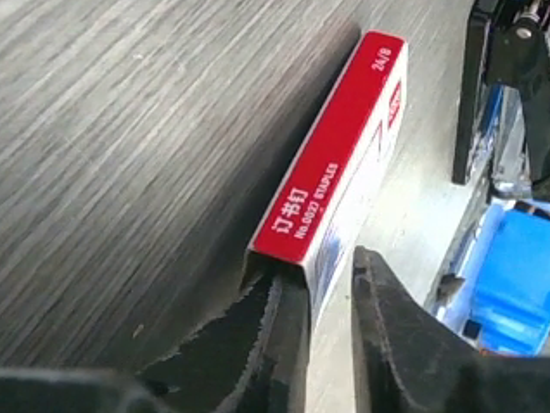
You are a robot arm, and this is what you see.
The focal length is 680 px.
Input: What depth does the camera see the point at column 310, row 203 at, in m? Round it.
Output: 0.13 metres
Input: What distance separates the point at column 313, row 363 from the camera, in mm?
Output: 230 millimetres
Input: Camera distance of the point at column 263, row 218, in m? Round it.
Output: 0.13 metres
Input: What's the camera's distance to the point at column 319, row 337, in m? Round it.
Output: 0.23 metres
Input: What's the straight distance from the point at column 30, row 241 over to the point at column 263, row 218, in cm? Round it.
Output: 6 centimetres
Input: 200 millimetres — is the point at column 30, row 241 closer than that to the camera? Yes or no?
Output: yes
